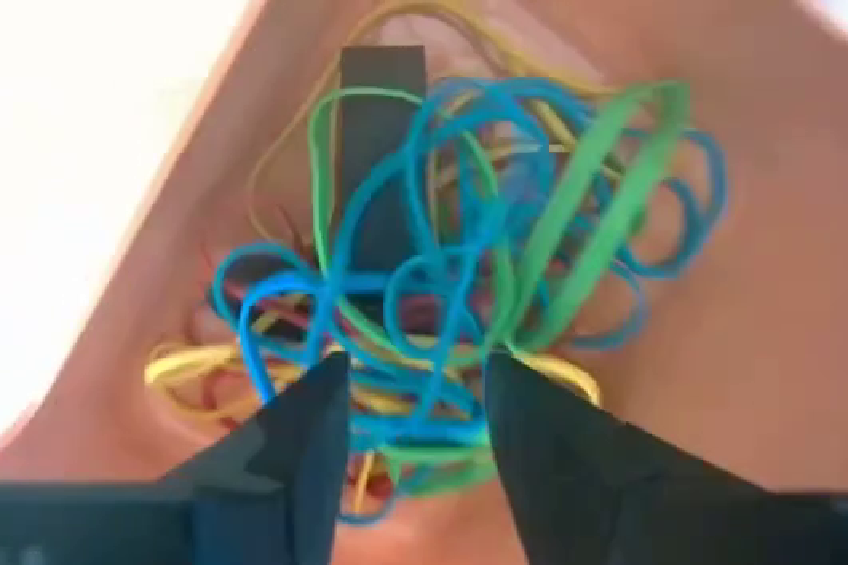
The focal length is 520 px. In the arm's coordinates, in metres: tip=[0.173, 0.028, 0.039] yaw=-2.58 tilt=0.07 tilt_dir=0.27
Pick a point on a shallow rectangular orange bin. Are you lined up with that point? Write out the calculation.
Shallow rectangular orange bin: pixel (744, 377)
Spot straight below the gripper: (420, 346)
Offset right in the image ≈ 0.078 m
Offset up in the image ≈ -0.008 m
Image right, in the arm's axes = (cos(yaw), sin(yaw)) = (cos(-2.58), sin(-2.58)) = (-0.846, -0.533)
Image up, in the arm's axes = (-sin(yaw), cos(yaw)) = (0.533, -0.846)
Move = offset right × image right + offset up × image up = 0.078 × (-0.846, -0.533) + (-0.008) × (0.533, -0.846) = (-0.070, -0.035) m
Target = tip + move = (0.173, 0.028) + (-0.070, -0.035) = (0.103, -0.007) m
Length of the move = √((-0.070)² + (-0.035)²) = 0.078 m
Lined up (within 0.02 m)? 0.078 ≥ 0.02, so no
